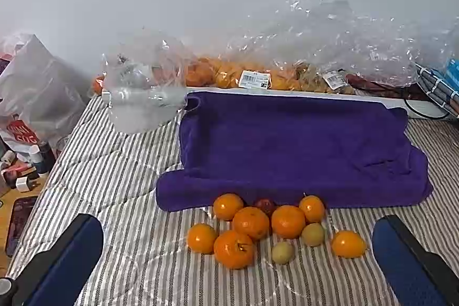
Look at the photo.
The round orange fruit at x=233, y=247 has a width of 4.4 centimetres.
Between the big orange at x=250, y=221 and the purple towel at x=283, y=149, the one that lies farther from the camera is the purple towel.
The Euclidean distance from the big orange at x=250, y=221 to the purple towel at x=283, y=149 measures 16.4 centimetres.
